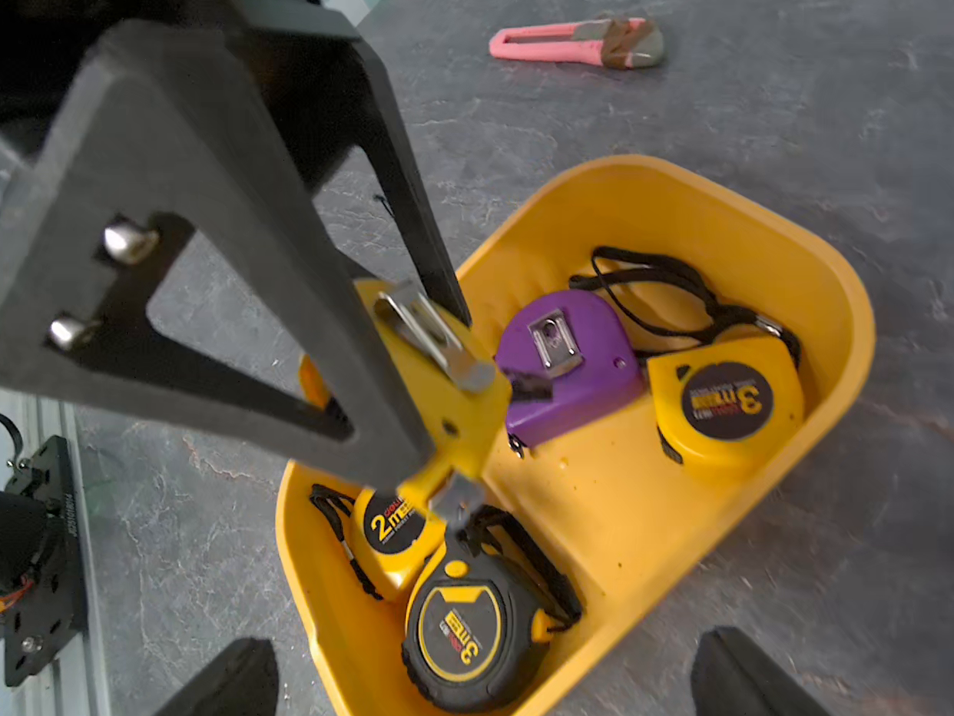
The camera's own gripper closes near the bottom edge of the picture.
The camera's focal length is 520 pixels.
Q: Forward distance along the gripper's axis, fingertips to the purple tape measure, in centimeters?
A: About 18.5 centimetres.
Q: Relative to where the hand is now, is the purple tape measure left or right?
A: Right.
